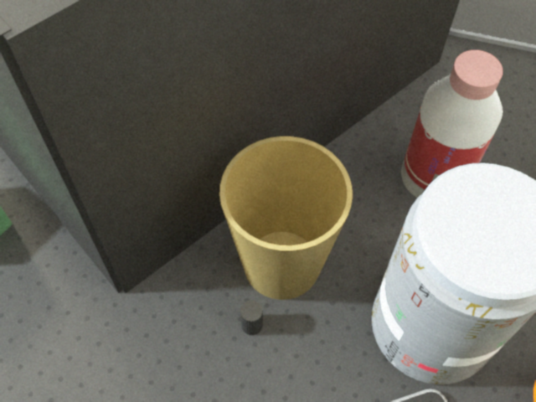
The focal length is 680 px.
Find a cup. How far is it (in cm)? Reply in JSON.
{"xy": [285, 212], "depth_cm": 48.6}
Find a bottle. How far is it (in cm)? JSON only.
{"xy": [454, 121], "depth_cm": 44.3}
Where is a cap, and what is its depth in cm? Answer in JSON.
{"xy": [251, 317], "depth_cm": 44.7}
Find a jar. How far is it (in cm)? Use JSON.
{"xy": [460, 274], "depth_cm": 33.1}
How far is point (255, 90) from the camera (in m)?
0.414
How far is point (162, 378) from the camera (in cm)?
45.5
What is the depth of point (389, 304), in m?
0.410
